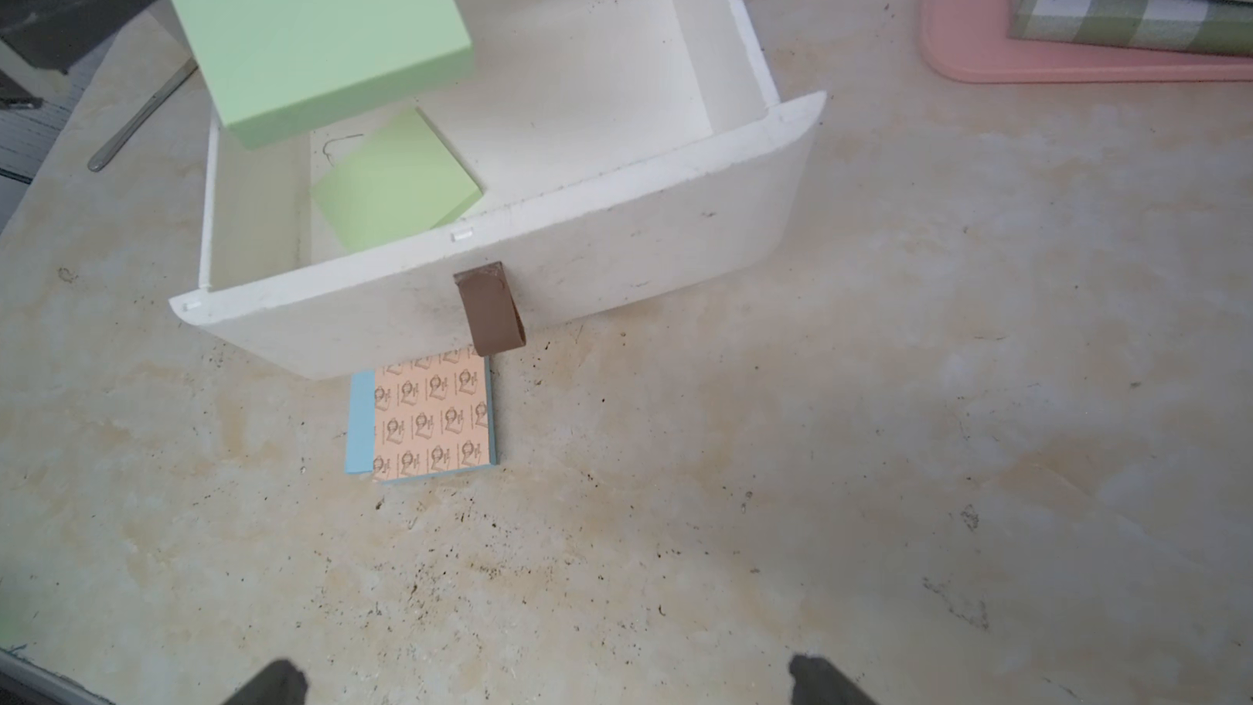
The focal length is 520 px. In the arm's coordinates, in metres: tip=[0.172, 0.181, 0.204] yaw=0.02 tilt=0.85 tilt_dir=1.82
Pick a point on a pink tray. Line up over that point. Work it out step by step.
Pink tray: at (970, 49)
Where the gripper would land: (644, 608)
Gap right in the image ≈ 0.217 m
Gap up in the image ≈ 0.303 m
Image right, in the arm's axes = (cos(yaw), sin(yaw)) = (cos(0.02), sin(0.02)) = (1.000, 0.020)
Image up, in the arm's axes = (-sin(yaw), cos(yaw)) = (-0.020, 1.000)
Move = gap right × image right + gap up × image up = 0.217 × (1.000, 0.020) + 0.303 × (-0.020, 1.000) = (0.211, 0.307) m
Target = tip + move = (0.172, 0.181) + (0.211, 0.307) = (0.383, 0.488) m
Distance to move = √(0.211² + 0.307²) = 0.373 m
Already lined up (within 0.02 m)? 0.373 ≥ 0.02, so no
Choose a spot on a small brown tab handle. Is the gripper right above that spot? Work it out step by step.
Small brown tab handle: at (495, 326)
Where the gripper would land: (644, 608)
Gap right in the image ≈ -0.044 m
Gap up in the image ≈ 0.101 m
Image right, in the arm's axes = (cos(yaw), sin(yaw)) = (cos(0.02), sin(0.02)) = (1.000, 0.020)
Image up, in the arm's axes = (-sin(yaw), cos(yaw)) = (-0.020, 1.000)
Move = gap right × image right + gap up × image up = -0.044 × (1.000, 0.020) + 0.101 × (-0.020, 1.000) = (-0.046, 0.100) m
Target = tip + move = (0.172, 0.181) + (-0.046, 0.100) = (0.126, 0.281) m
Distance to move = √((-0.046)² + 0.100²) = 0.110 m
Lined up (within 0.02 m)? 0.110 ≥ 0.02, so no
